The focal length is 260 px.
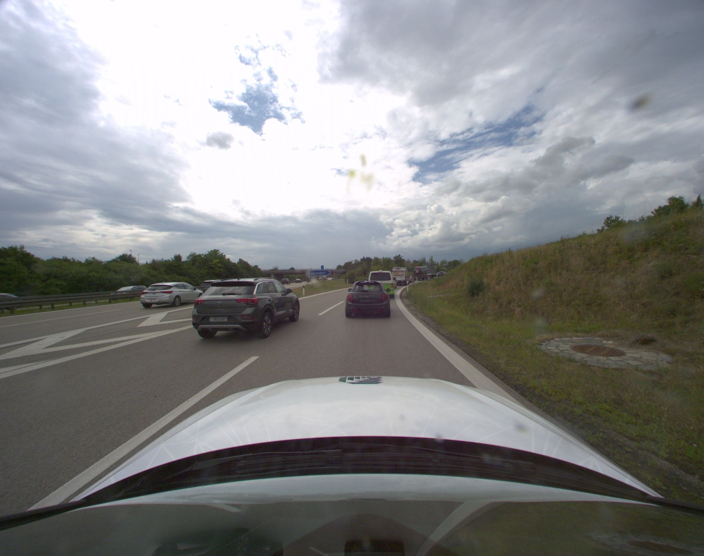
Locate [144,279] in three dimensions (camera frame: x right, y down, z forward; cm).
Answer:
(-4031, 51, 4999)

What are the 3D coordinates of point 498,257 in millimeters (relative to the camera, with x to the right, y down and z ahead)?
(11139, -1500, 20753)

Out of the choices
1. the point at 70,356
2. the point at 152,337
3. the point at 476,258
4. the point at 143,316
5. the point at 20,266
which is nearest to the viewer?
the point at 70,356

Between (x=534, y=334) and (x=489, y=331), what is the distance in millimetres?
1013

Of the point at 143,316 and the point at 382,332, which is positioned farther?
the point at 143,316

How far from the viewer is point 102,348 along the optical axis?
235 inches

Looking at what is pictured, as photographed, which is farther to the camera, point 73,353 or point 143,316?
point 143,316

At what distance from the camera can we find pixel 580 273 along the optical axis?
32.1 ft

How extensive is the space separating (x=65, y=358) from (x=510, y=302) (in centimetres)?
1425

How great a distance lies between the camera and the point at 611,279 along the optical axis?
842cm

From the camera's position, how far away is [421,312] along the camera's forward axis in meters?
11.6

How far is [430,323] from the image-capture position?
8.81 m

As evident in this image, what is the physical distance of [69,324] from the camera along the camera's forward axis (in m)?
9.63

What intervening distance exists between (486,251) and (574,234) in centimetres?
1106

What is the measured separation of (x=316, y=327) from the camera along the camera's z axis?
319 inches

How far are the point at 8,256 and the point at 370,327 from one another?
48.4 m

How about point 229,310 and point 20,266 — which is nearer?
point 229,310

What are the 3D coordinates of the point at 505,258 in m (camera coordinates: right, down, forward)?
(10.70, -1.27, 18.94)

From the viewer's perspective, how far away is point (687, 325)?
5.33 meters

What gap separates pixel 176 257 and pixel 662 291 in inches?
3219

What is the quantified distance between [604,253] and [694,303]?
516 cm

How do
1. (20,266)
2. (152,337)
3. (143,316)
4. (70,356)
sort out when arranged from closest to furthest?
(70,356) → (152,337) → (143,316) → (20,266)

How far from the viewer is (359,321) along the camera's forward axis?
9.22m
